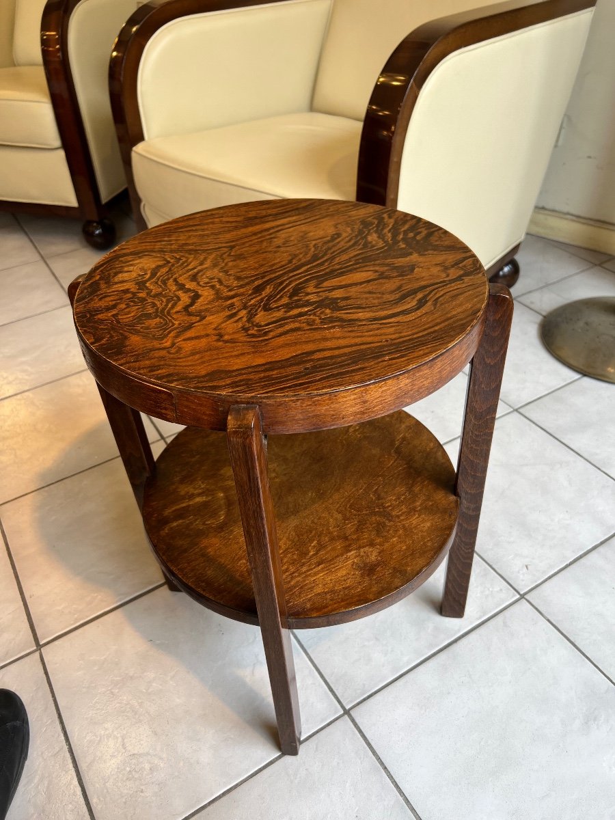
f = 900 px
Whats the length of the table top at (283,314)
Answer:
1.7 ft
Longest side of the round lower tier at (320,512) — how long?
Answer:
1.5 ft
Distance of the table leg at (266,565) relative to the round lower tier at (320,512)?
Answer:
0.9 ft
